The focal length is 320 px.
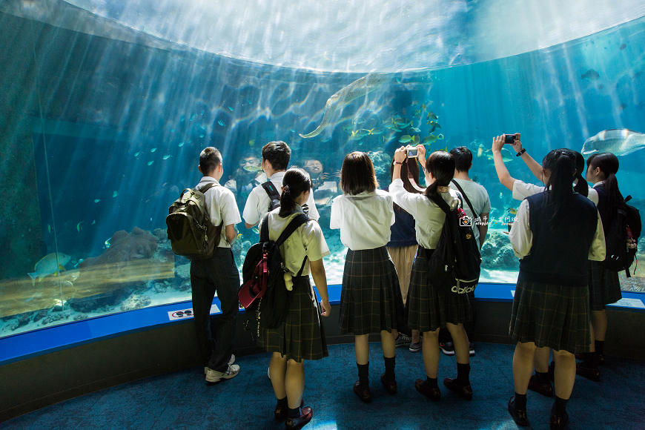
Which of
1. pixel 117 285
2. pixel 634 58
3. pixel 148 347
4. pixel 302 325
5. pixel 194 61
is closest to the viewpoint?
pixel 302 325

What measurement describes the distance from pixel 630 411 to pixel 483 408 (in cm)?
102

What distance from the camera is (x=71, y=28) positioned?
207 inches

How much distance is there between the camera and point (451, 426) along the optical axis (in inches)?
84.6

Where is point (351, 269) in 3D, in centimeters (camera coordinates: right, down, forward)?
(22, 42, 242)

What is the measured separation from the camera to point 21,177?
4.70m

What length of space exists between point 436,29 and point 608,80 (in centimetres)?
1011

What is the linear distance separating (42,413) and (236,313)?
1578 millimetres

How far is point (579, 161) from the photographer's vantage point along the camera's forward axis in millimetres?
2104

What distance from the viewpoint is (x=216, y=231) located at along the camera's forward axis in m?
2.68

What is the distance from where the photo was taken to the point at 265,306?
1.91 m

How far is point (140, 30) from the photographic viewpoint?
21.1ft

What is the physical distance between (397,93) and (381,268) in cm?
827

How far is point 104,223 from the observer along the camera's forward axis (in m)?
9.84

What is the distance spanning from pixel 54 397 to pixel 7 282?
3610 millimetres

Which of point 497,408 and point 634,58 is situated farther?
point 634,58

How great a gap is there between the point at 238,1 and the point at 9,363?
661 cm

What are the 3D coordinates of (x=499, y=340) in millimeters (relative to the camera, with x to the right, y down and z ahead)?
(1884, 1339, 3365)

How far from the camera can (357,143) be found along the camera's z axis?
9672 mm

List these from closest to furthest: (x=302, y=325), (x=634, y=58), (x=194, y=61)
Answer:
(x=302, y=325) → (x=194, y=61) → (x=634, y=58)

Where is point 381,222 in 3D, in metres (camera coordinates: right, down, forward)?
(0.44, 0.05, 2.37)

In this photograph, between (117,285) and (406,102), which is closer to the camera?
(117,285)

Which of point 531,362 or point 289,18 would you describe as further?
point 289,18
